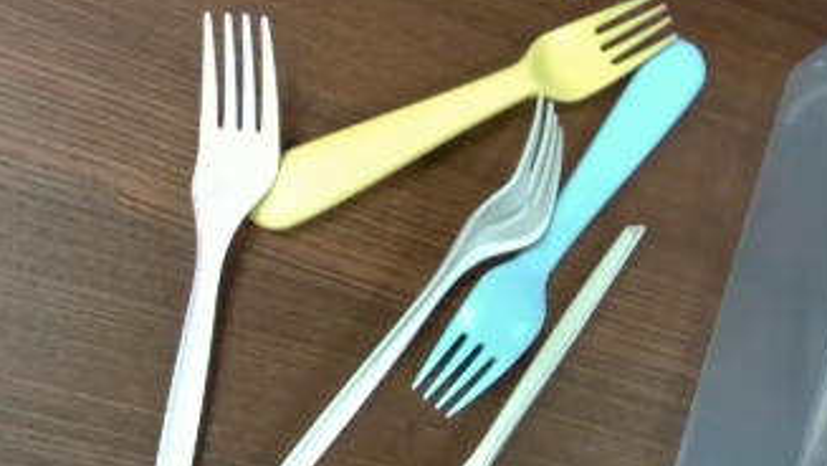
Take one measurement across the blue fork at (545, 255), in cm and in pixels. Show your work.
True size ~ 15.5 cm
Endpoints: (439, 407), (692, 46)
Size in pixels = sqrt((692 - 439)**2 + (407 - 46)**2) = 441 px
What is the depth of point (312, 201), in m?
0.25
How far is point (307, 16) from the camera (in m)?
0.27
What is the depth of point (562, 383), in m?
0.27
